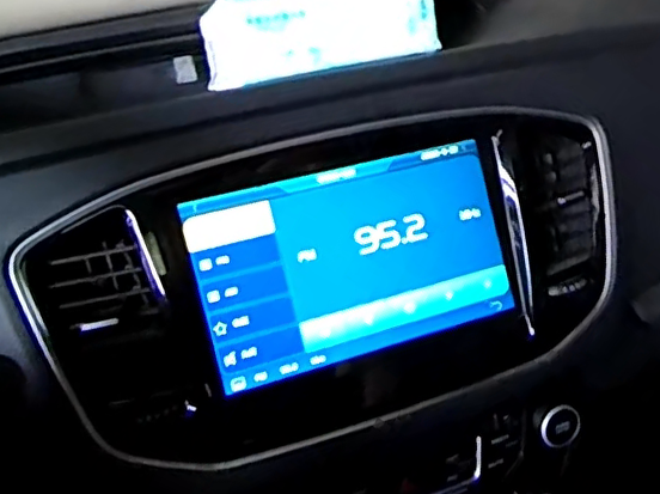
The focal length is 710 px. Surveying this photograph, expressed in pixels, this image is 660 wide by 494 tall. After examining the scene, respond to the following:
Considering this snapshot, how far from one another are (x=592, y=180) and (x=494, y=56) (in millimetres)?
108

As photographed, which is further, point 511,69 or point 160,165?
point 511,69

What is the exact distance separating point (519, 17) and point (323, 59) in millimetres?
176

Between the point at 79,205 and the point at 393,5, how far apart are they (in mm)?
226

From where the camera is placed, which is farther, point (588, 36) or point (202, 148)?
point (588, 36)

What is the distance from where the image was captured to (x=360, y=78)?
447 millimetres

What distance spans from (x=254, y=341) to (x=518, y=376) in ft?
0.558

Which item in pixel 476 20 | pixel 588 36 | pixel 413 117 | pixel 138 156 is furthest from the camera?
pixel 476 20

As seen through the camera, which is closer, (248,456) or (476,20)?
(248,456)

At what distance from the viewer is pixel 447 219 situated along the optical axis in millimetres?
455

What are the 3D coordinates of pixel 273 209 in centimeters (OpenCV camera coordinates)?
(-3.4, -2.2, 43.1)

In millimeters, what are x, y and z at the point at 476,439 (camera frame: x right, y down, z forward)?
(97, 128, 468)

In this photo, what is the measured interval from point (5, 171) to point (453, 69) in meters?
0.279

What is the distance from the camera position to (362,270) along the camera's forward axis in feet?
1.442

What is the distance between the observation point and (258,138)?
0.425m

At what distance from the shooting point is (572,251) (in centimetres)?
49.8

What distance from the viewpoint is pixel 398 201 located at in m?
0.454

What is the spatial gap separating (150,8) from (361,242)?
0.801 ft

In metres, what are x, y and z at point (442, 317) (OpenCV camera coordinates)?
(0.071, 0.045, 0.448)

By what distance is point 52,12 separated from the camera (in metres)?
0.499

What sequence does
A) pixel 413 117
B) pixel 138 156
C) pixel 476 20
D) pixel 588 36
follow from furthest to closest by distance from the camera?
pixel 476 20 > pixel 588 36 > pixel 413 117 > pixel 138 156

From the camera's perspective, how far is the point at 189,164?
41.4 cm

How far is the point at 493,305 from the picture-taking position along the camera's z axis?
458mm
